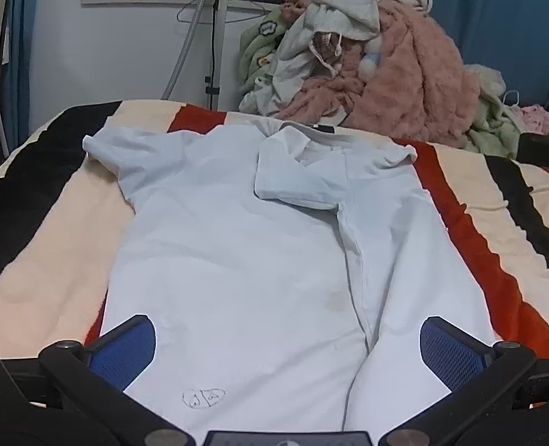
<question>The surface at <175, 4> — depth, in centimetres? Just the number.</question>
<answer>154.2</answer>
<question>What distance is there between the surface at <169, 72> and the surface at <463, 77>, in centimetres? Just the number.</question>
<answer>119.8</answer>
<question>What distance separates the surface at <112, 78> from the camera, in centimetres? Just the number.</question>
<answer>166.8</answer>
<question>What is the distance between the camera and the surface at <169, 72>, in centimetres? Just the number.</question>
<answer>166.8</answer>
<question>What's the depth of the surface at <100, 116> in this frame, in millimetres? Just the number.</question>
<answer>635</answer>
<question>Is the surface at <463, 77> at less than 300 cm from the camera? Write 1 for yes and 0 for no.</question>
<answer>1</answer>
